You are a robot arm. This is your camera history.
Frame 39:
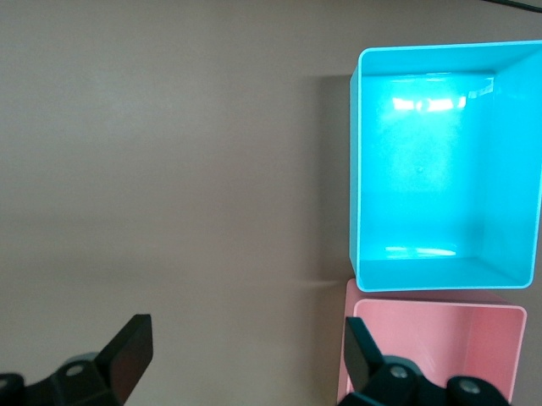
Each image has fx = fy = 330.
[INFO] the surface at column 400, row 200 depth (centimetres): 53.2
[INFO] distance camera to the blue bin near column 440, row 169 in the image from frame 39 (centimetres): 52.2
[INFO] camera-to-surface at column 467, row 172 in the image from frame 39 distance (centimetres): 52.1
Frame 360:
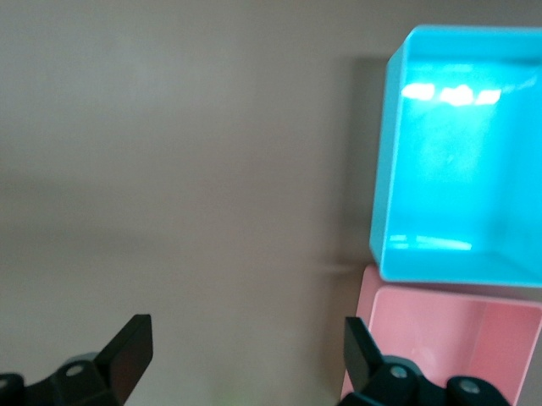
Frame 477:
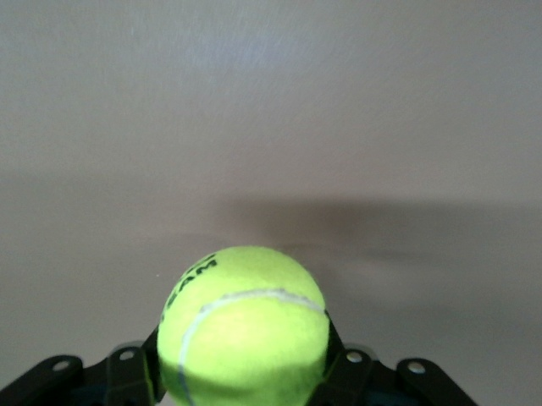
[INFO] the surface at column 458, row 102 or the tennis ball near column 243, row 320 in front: tennis ball near column 243, row 320
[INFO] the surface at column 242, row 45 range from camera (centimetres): 22.8
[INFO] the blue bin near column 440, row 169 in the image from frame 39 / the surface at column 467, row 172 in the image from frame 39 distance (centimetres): 4.3
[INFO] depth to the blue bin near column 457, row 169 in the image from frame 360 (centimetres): 51.1
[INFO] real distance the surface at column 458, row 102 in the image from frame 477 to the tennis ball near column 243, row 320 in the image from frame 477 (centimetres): 22.7
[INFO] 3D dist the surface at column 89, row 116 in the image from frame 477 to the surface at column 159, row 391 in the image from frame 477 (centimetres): 20.9
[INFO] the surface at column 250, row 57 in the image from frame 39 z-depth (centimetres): 49.9
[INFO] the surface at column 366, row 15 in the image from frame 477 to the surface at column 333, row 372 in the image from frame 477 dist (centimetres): 22.5
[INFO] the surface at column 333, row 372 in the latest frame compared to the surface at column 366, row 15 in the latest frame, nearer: surface at column 333, row 372 in the latest frame
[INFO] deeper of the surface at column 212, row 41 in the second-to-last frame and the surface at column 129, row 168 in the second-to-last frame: surface at column 129, row 168 in the second-to-last frame
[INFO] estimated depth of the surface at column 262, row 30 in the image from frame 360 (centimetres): 43.8
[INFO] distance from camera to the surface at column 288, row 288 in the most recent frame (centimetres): 11.7
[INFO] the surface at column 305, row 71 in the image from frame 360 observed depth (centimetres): 46.0
